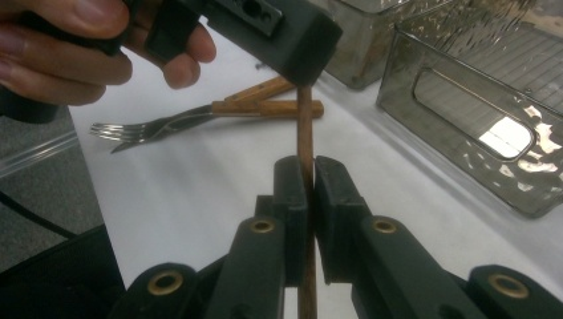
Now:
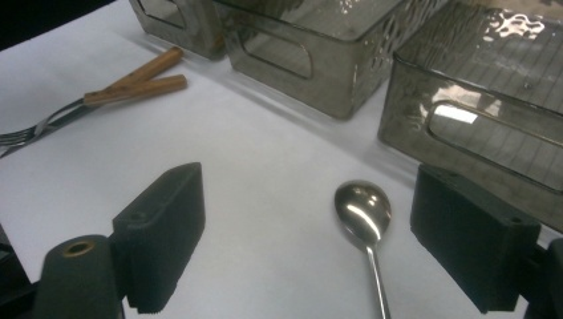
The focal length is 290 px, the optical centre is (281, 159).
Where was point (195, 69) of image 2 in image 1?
[330, 96]
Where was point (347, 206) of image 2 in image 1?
out of view
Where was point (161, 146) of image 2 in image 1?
hidden
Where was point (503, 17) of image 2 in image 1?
out of view
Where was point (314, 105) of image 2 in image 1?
[489, 186]
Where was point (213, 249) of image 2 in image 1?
out of view
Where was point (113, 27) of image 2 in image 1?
hidden
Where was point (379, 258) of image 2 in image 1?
out of view
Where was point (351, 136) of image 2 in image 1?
[541, 243]
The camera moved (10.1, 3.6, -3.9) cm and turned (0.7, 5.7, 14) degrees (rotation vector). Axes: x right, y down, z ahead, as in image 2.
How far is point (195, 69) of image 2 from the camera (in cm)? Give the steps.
In image 1: (330, 96)
Lens distortion: small
Corrected for the turn = (330, 96) rotated by (-0.7, -5.7, -14) degrees = (285, 94)
Shift in x = 285 - 195 = 90 px
Pixels from centre = 285 - 281 = 4 px
Depth = (focal length * move right - pixels from centre * move ahead) / shift = (290 * 10.1 - 4 * (-3.9)) / 90 = (2929 - (-15.6)) / 90 = 2944.6 / 90 = 32.7 cm
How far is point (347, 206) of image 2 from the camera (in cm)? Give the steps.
In image 1: out of view, so can't triangulate
Depth ≈ 20.1 cm
